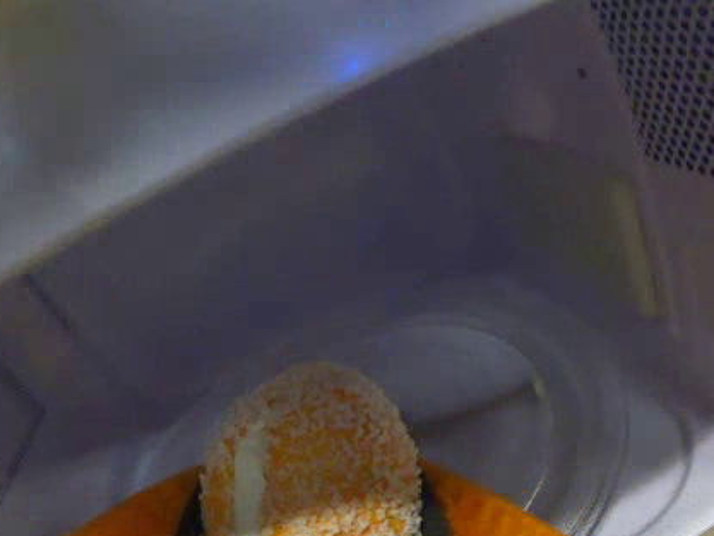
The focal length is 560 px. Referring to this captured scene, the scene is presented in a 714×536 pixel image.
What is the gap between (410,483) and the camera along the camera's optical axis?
114mm

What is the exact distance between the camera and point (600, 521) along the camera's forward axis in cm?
14.3

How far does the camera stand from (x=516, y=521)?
105 millimetres

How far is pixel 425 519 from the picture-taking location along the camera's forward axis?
0.359 ft

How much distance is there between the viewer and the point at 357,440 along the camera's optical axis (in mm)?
115

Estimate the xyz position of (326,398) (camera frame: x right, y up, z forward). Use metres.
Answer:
(-0.007, -0.034, 0.122)

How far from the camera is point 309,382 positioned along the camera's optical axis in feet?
0.414

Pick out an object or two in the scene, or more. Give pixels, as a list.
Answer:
- glass turntable (526,422)

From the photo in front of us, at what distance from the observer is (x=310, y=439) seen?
11.4cm

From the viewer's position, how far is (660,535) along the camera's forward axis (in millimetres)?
127
